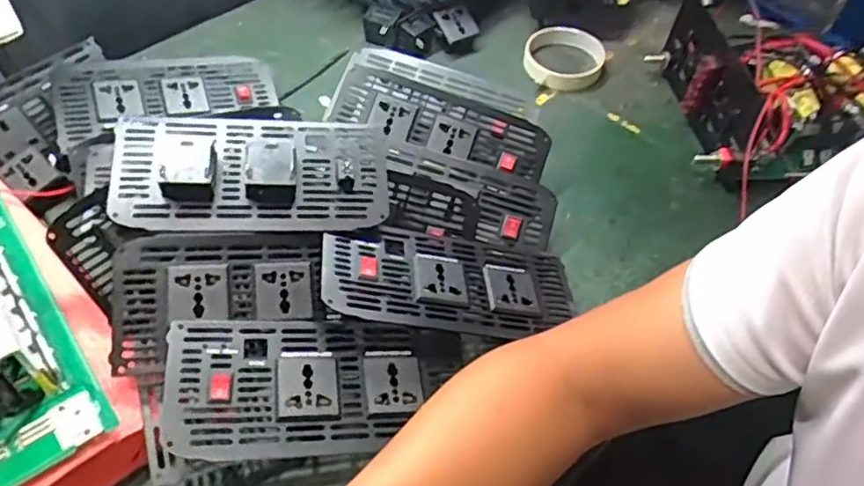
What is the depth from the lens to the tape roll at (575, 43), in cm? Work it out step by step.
Edge pixels: (522, 59), (606, 59)
Actual size across the view ≈ 8.9 cm
Size in pixels = 606 - 522 = 84 px
Focal length ≈ 660 px
Depth = focal length × actual size / size in pixels = 660 × 8.9 / 84 = 69.9 cm
